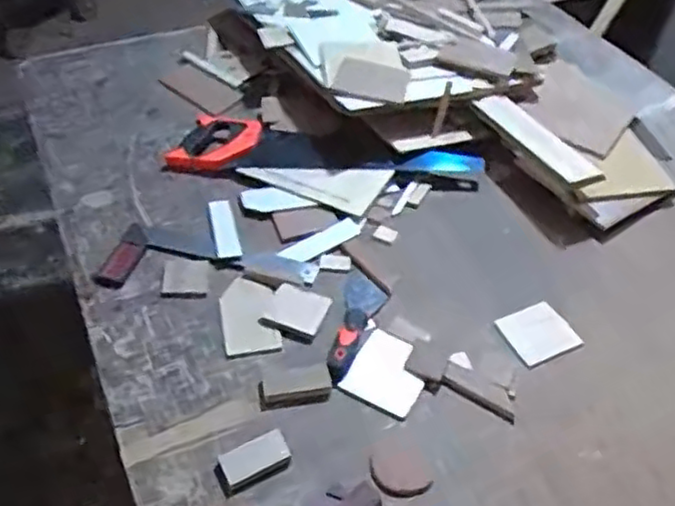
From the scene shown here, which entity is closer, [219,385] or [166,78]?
[219,385]

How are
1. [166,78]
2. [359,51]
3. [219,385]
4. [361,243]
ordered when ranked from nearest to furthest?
[219,385] < [361,243] < [359,51] < [166,78]

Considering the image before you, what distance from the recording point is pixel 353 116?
3.690ft

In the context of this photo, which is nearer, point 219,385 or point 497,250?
point 219,385

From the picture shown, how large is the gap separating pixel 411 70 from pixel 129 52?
54.3 centimetres

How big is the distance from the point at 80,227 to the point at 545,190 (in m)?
0.75

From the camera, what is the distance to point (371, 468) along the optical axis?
2.651 feet

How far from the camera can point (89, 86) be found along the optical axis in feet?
4.20

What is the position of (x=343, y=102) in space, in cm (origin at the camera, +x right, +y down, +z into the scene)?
(0.9, -24.2, 112.1)

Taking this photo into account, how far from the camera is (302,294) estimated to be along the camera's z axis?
0.98 metres

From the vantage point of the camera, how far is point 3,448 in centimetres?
171.0

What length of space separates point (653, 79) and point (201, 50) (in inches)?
35.65

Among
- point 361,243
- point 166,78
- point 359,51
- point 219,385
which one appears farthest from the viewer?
point 166,78

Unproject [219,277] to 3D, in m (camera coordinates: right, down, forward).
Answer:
(-0.171, 0.035, 1.001)

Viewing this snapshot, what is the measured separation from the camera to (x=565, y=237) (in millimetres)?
1134

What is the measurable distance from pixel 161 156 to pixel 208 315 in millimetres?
351

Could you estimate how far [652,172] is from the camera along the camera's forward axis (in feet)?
3.77

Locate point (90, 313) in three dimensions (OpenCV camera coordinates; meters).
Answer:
(-0.342, 0.084, 0.956)

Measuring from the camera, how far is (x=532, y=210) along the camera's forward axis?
117.2 centimetres

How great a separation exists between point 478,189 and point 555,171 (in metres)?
0.13

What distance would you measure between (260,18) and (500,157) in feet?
1.64

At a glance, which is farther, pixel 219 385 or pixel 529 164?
pixel 529 164

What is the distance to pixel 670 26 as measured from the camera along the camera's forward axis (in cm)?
193.0
